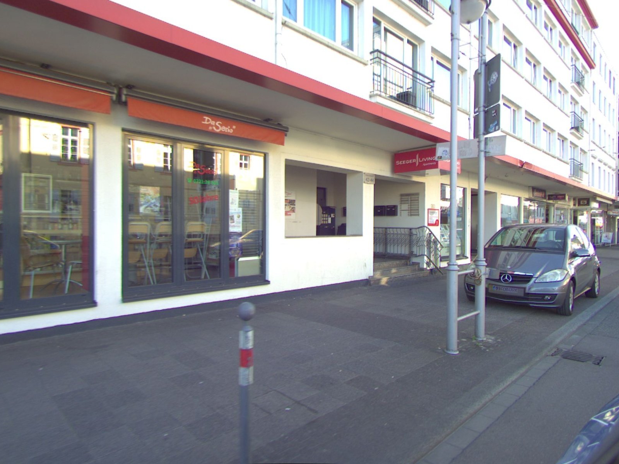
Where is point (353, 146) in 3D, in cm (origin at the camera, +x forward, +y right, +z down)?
(895, 102, -192)

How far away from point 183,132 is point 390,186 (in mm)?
7835

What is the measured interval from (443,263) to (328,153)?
599 cm

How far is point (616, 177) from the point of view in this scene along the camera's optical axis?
122 ft

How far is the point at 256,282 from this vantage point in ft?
22.9

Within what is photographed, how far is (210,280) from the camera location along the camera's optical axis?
21.1 feet

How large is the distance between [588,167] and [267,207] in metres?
28.9

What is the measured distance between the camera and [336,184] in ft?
45.7

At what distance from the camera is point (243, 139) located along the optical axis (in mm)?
6774

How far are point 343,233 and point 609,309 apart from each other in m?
5.18

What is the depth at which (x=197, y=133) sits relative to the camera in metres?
6.12

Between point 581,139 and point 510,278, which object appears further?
point 581,139

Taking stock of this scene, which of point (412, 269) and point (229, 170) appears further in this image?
point (412, 269)

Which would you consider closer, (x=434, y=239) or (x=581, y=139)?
(x=434, y=239)

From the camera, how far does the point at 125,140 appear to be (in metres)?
5.38

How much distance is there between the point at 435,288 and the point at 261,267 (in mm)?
4256

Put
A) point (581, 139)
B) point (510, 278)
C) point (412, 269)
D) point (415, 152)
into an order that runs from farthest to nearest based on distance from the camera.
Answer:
point (581, 139), point (412, 269), point (415, 152), point (510, 278)

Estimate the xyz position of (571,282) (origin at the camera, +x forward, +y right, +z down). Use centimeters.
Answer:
(665, 442, 81)

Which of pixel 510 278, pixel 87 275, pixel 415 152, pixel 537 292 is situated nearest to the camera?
pixel 87 275

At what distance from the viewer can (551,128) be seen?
21.7 meters

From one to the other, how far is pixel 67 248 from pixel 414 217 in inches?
357

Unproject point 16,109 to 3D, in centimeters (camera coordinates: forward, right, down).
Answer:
(449, -353, -142)

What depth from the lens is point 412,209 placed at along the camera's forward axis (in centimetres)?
1175
